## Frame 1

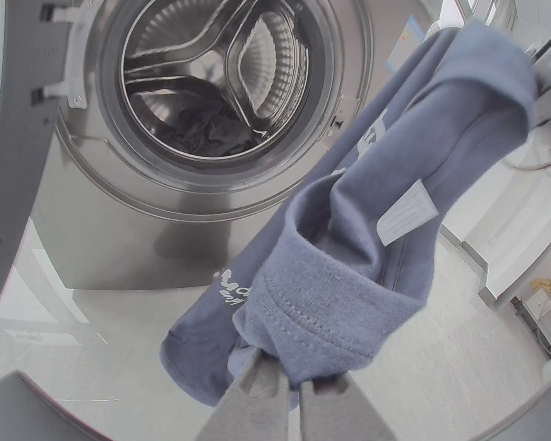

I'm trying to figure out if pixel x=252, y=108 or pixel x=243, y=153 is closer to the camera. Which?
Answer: pixel x=243, y=153
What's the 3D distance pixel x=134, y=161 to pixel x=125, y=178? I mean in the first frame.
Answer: approximately 3.2 centimeters
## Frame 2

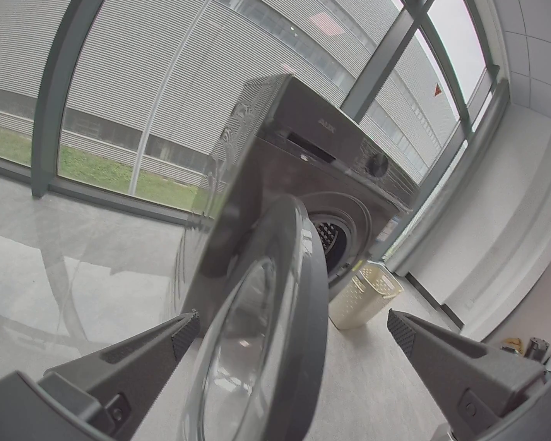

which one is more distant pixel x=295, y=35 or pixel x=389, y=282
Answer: pixel x=389, y=282
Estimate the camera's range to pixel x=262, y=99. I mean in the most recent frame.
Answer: approximately 35.1 centimeters
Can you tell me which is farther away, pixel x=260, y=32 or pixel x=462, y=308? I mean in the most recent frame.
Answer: pixel x=462, y=308
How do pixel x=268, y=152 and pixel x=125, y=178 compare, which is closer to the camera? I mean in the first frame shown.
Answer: pixel x=125, y=178
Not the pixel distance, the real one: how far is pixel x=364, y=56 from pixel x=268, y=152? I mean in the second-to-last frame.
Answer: approximately 23.4 centimeters
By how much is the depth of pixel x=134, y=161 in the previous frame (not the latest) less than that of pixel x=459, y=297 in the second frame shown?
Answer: 168.0 centimeters
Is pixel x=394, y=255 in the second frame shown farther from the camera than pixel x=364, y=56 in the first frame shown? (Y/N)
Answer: Y
